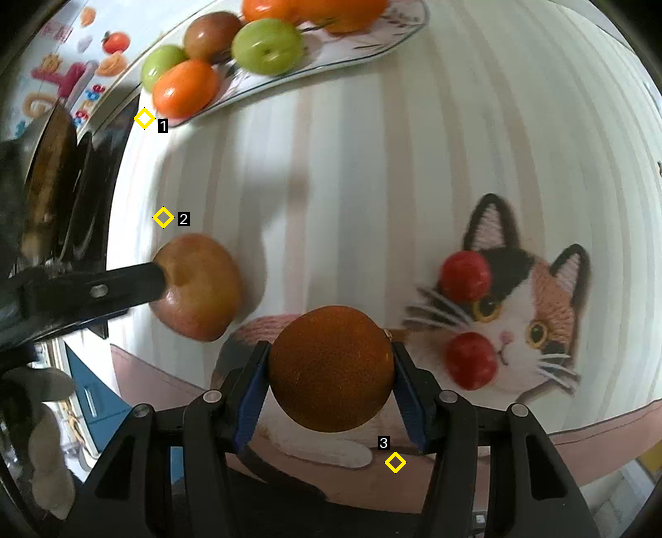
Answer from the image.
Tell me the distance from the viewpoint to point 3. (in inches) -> ~5.4in
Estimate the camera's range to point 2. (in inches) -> ~8.1in
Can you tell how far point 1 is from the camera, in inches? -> ~9.4in
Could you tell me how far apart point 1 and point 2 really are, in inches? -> ~8.0in
